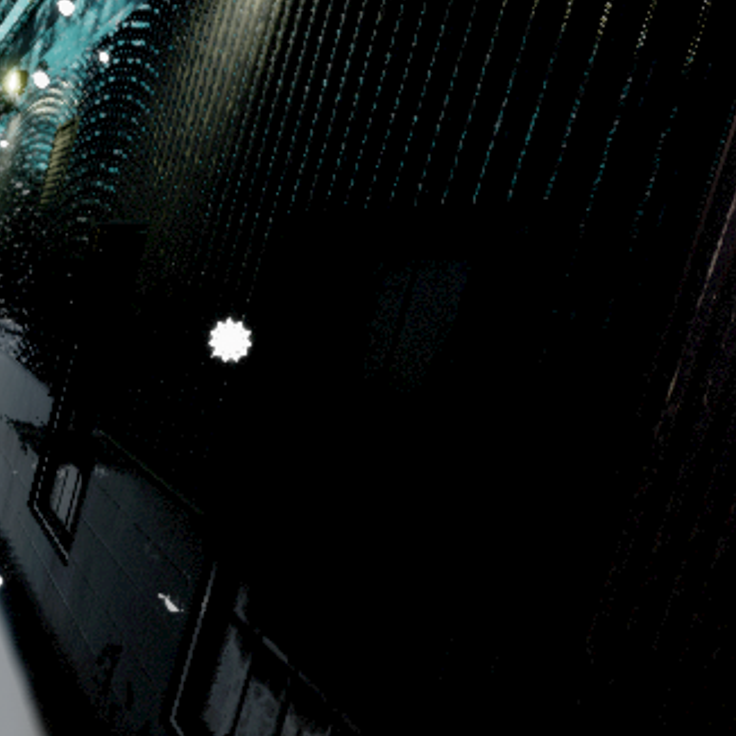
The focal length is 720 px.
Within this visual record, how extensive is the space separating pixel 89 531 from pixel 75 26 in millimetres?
6899

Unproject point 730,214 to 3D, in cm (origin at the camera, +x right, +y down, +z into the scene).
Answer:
(91, -37, 190)

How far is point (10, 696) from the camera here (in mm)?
4419

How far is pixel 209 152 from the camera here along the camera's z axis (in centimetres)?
458

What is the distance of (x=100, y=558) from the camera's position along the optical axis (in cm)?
451

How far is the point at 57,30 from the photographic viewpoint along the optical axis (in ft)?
36.1

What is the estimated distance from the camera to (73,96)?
832 cm

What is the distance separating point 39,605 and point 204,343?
113 inches

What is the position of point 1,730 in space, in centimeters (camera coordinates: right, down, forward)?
(-218, 216, 403)

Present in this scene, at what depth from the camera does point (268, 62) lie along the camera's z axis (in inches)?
164

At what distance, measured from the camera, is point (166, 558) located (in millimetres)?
3742

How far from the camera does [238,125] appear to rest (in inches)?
169

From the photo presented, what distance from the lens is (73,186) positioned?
738 centimetres

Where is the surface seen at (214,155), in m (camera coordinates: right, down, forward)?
(-0.94, -1.25, 4.51)
